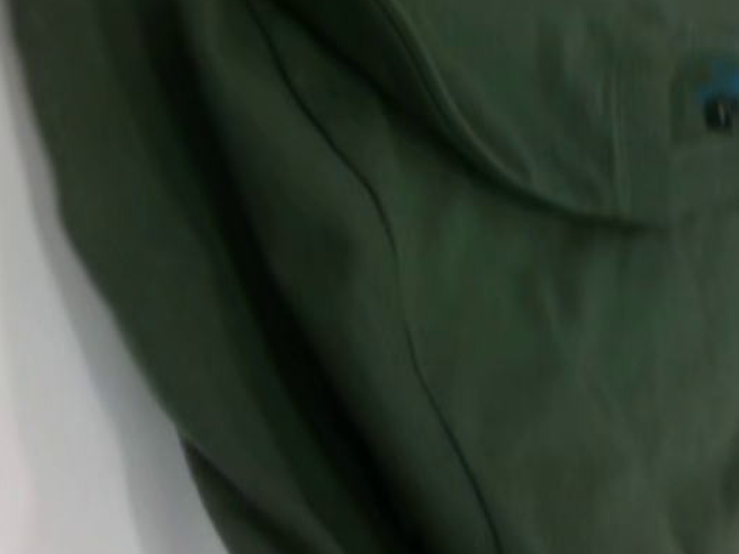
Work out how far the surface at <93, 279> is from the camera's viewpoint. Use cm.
19.4
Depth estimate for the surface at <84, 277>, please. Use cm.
19.6
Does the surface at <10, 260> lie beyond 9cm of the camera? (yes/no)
Yes.
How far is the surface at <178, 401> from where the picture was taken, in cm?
20.2
